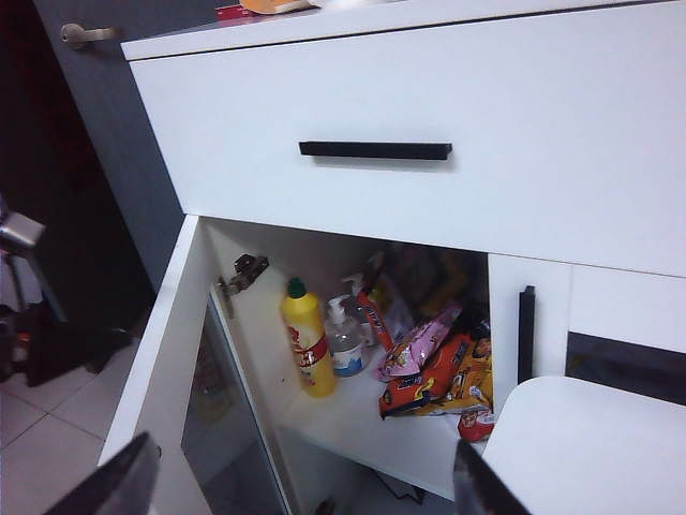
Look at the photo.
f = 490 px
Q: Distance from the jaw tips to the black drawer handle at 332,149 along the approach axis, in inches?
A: 14.5 in
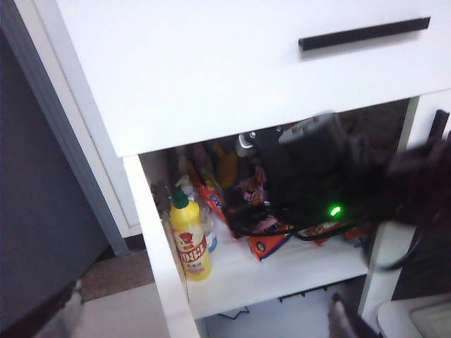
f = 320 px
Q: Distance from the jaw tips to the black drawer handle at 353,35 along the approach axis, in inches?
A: 12.1 in
